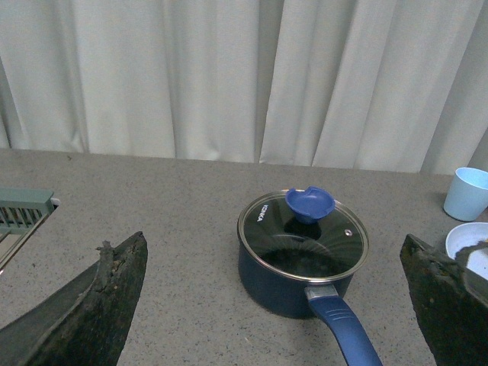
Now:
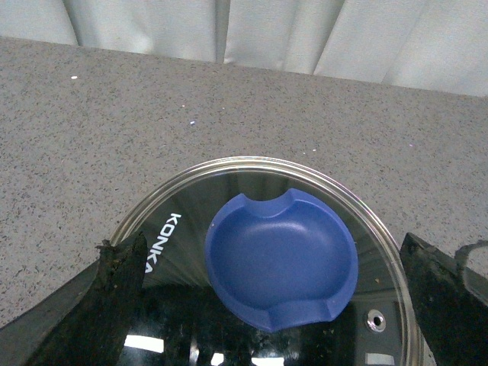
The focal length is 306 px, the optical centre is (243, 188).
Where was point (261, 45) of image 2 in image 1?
[281, 152]
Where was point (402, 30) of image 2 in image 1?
[356, 140]
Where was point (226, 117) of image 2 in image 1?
[266, 188]
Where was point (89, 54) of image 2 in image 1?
[184, 162]
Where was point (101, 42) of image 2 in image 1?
[189, 155]
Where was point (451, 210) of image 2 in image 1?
[400, 226]
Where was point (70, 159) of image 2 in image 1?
[188, 209]
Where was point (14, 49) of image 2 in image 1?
[144, 162]
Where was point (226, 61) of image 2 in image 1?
[260, 162]
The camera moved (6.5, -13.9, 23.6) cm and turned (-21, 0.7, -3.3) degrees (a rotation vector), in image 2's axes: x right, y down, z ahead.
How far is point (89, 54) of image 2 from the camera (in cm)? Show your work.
In image 1: (184, 162)
Lens distortion: small
Corrected for the turn = (184, 162) rotated by (21, -0.7, 3.3) degrees = (179, 35)
Parallax in x = 179 - 89 = 90 px
Pixels from centre = 179 - 243 = -64 px
Depth = (focal length * move right - pixels from centre * move ahead) / parallax = (306 * 6.5 - (-64) * 23.6) / 90 = (1989 - (-1510.4)) / 90 = 3499.4 / 90 = 38.9 cm
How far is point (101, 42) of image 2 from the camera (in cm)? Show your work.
In image 1: (189, 155)
Lens distortion: small
Corrected for the turn = (189, 155) rotated by (21, -0.7, 3.3) degrees = (184, 27)
Parallax in x = 184 - 101 = 83 px
Pixels from centre = 184 - 243 = -59 px
Depth = (focal length * move right - pixels from centre * move ahead) / parallax = (306 * 6.5 - (-59) * 23.6) / 83 = (1989 - (-1392.4)) / 83 = 3381.4 / 83 = 40.7 cm
